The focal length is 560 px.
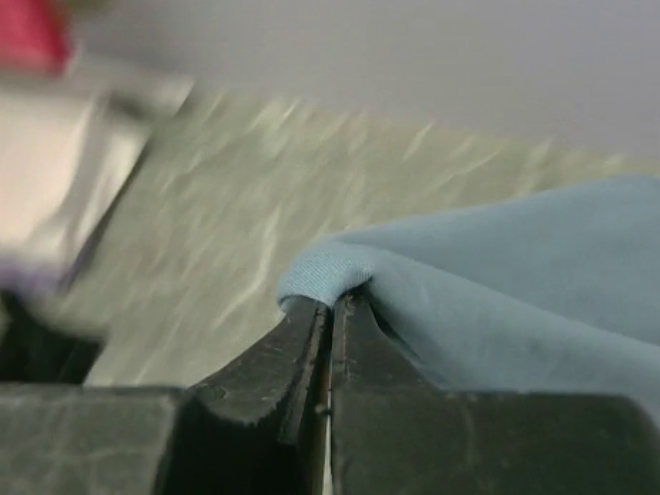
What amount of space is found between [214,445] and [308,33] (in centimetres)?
65.5

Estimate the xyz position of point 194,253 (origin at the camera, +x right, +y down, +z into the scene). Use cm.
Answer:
(-15.6, 0.6, 65.8)

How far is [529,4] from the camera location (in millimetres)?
544

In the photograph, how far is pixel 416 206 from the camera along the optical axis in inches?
26.65

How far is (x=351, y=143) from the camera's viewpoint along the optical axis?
0.721 meters

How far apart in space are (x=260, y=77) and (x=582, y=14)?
392 mm

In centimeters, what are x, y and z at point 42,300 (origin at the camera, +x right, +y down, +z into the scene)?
(-32.0, 5.8, 63.7)

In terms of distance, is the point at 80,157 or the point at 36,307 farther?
the point at 80,157

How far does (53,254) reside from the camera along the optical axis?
59.5 cm

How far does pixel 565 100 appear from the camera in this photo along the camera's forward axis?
64.2 cm

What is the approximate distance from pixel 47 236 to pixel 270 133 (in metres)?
0.289

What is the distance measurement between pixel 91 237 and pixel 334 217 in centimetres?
28.5

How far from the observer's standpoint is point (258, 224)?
2.202ft

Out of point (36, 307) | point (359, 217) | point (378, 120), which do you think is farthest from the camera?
point (378, 120)

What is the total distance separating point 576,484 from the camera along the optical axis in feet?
0.100

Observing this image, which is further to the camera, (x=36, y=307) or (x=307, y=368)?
(x=36, y=307)

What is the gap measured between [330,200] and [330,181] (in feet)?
0.088

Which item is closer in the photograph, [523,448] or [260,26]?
[523,448]

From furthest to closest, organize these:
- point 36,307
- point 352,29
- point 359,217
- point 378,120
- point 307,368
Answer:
point 378,120 > point 359,217 > point 352,29 > point 36,307 > point 307,368

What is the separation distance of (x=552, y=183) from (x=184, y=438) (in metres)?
0.718

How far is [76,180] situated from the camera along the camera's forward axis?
62.9cm

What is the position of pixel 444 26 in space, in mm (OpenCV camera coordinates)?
(124, -240, 591)

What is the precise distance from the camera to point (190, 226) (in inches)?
26.53
